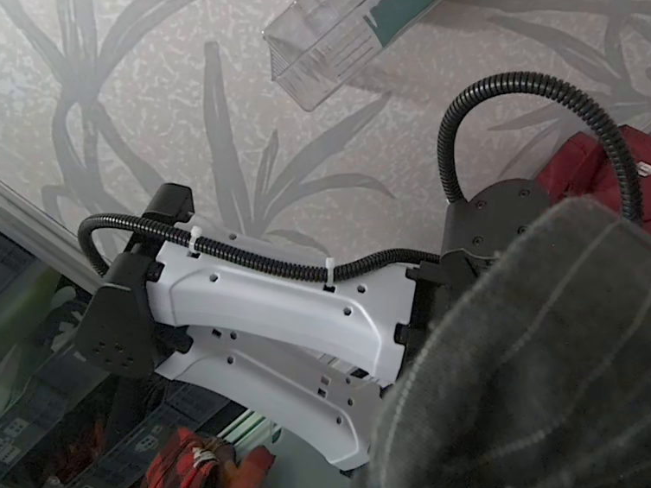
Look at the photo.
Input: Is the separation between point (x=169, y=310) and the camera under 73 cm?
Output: Yep
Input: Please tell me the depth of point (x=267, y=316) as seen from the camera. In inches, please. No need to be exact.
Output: 16 in
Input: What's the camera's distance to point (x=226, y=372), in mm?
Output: 480 mm
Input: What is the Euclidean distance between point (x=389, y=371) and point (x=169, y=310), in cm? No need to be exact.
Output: 15 cm
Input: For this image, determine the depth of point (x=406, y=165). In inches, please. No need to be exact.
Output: 31 in
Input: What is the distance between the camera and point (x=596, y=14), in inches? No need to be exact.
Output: 27 in
